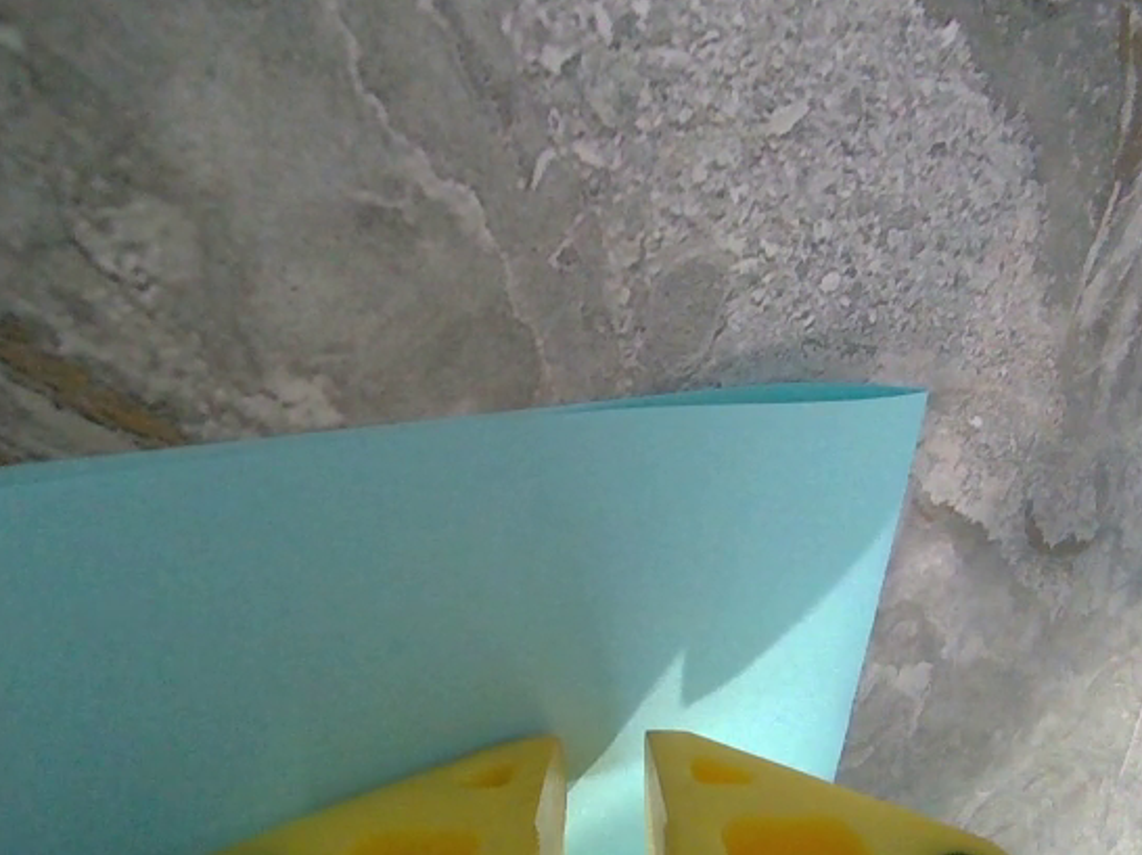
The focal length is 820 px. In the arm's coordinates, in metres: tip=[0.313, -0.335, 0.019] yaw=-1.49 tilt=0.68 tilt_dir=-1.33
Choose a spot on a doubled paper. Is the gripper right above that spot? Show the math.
Doubled paper: pixel (387, 594)
Going straight down, the gripper lands at: (588, 770)
Gap right in the picture ≈ -0.022 m
Gap up in the picture ≈ 0.030 m
Picture right, in the arm's axes = (cos(yaw), sin(yaw)) = (cos(-1.49), sin(-1.49)) = (0.081, -0.997)
Picture up, in the arm's axes = (-sin(yaw), cos(yaw)) = (0.997, 0.081)
Move = gap right × picture right + gap up × picture up = -0.022 × (0.081, -0.997) + 0.030 × (0.997, 0.081) = (0.028, 0.024) m
Target = tip + move = (0.313, -0.335) + (0.028, 0.024) = (0.341, -0.311) m
Distance to move = √(0.028² + 0.024²) = 0.037 m
Lined up (within 0.02 m)? 0.037 ≥ 0.02, so no
